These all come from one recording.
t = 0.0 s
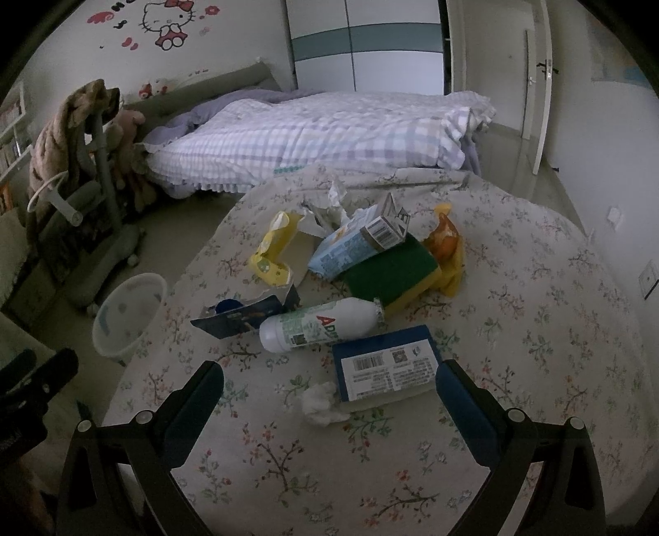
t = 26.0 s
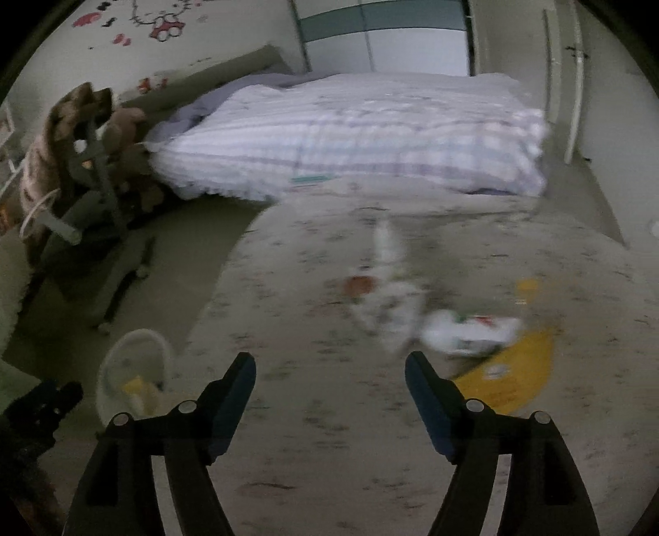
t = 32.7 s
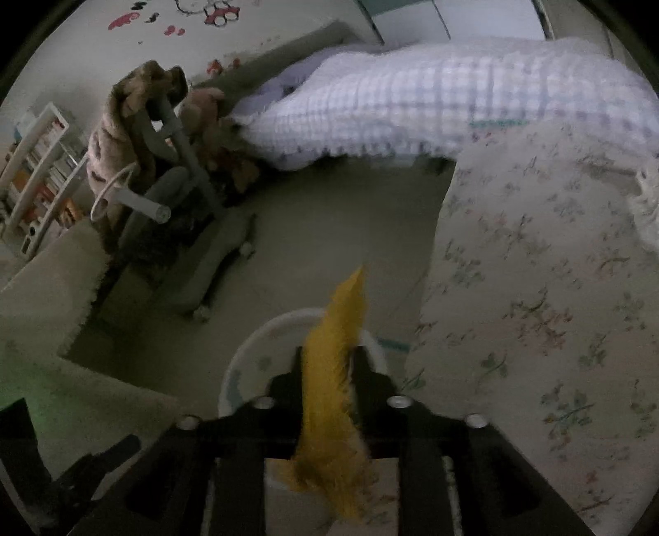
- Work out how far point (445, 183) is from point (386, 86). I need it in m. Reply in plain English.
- They're about 0.422 m apart.
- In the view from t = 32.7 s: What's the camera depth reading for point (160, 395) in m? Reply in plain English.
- Approximately 0.439 m.
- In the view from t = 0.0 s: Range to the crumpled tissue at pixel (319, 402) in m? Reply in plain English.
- Somewhere near 0.186 m.
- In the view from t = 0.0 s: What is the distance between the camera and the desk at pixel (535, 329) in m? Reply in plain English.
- Depth: 0.224 m.
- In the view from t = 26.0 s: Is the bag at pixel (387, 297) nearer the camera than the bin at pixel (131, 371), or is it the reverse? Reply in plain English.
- Closer: the bag
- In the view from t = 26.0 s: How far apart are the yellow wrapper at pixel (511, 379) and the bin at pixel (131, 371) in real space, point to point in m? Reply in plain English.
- The distance is about 0.544 m.
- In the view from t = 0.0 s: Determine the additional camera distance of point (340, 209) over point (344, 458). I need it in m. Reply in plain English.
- Roughly 0.162 m.
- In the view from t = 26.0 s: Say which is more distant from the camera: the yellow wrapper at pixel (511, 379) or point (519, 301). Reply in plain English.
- Probably point (519, 301).
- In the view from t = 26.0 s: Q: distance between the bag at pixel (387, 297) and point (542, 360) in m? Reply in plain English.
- approx 0.156 m
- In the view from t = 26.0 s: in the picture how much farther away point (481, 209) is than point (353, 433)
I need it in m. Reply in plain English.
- Point (481, 209) is 0.083 m farther back.
